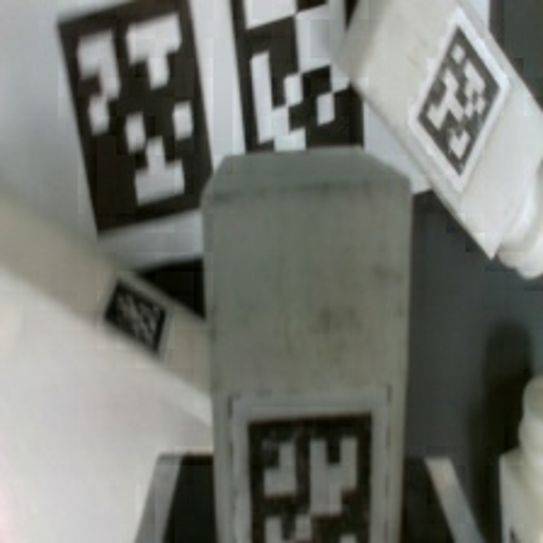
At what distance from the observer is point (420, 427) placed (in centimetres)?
18.8

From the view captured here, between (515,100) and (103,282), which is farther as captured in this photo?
(103,282)

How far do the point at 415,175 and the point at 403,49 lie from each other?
4.7 cm

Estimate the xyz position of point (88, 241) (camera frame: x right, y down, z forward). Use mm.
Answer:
(-75, -6, 155)

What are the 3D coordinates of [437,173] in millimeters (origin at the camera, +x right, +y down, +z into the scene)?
(54, -18, 129)

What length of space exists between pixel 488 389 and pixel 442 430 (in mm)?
24

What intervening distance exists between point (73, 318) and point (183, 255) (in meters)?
0.043

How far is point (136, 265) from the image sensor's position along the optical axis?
158mm

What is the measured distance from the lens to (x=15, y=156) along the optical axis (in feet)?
0.478

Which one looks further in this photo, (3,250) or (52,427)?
(52,427)

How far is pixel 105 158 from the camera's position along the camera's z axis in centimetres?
14.8

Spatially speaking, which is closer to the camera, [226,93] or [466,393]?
[226,93]

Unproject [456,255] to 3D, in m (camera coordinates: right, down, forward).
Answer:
(0.080, -0.003, 0.170)

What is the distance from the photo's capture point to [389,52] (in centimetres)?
11.9

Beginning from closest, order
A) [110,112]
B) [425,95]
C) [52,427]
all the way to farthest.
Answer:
[425,95] → [110,112] → [52,427]

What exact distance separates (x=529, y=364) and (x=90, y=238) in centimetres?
20.2

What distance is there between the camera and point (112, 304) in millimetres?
144

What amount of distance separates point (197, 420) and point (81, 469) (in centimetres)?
5.4

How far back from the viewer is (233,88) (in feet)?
0.481

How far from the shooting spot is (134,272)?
0.522 ft

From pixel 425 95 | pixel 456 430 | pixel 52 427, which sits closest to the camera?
pixel 425 95

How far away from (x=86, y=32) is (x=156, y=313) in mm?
63

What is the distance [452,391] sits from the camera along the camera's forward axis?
18.5cm
